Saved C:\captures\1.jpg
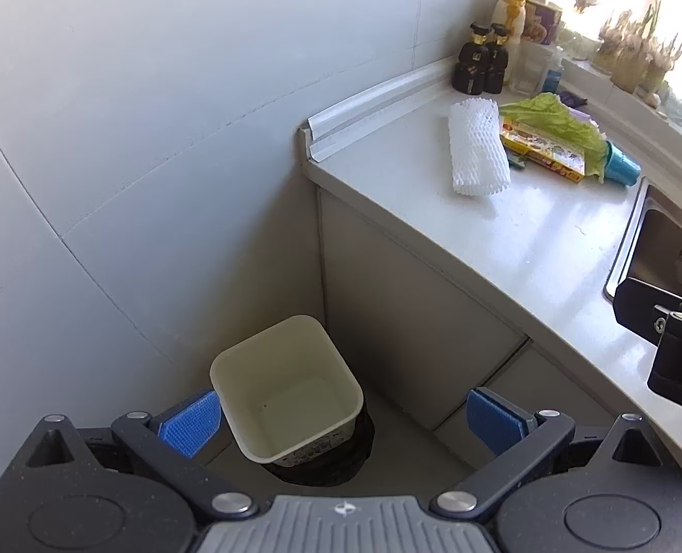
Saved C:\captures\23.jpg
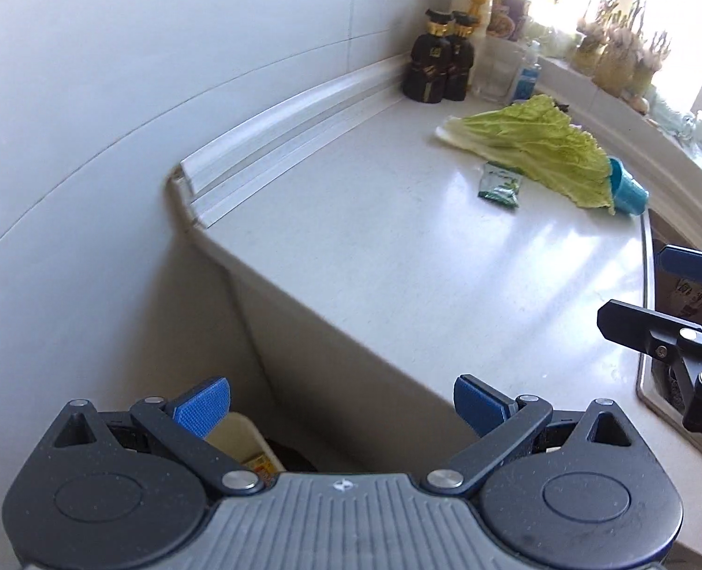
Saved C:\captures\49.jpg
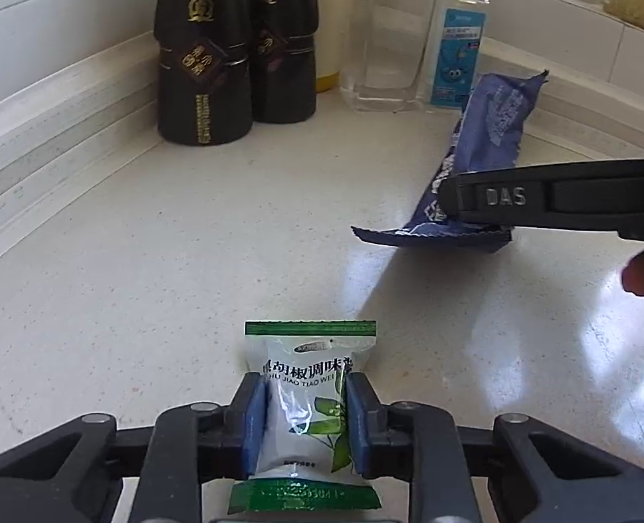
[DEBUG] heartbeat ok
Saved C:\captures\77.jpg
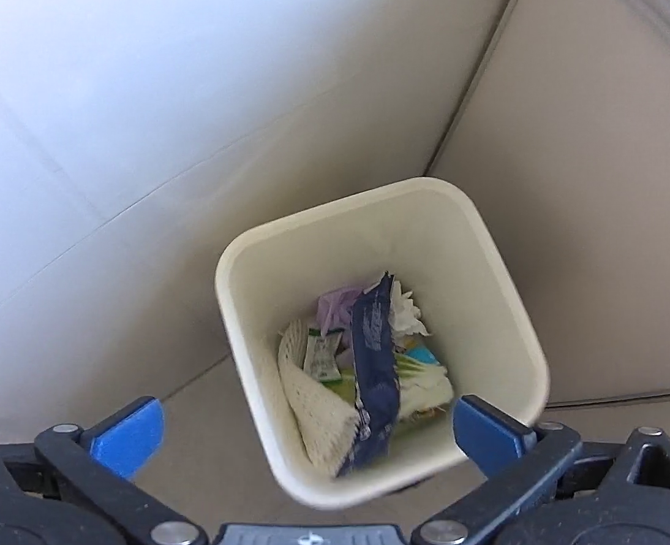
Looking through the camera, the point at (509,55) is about 29.1 centimeters away.
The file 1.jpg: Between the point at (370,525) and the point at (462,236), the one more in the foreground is the point at (370,525).
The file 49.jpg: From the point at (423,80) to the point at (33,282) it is 29.0 centimeters.
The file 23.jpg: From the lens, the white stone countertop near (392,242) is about 28.2 centimeters away.
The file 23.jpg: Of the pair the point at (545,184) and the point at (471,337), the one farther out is the point at (545,184).
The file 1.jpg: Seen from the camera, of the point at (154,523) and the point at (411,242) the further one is the point at (411,242).
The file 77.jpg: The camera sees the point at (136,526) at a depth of 5.8 centimeters.
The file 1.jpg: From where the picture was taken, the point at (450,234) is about 46.7 centimeters away.
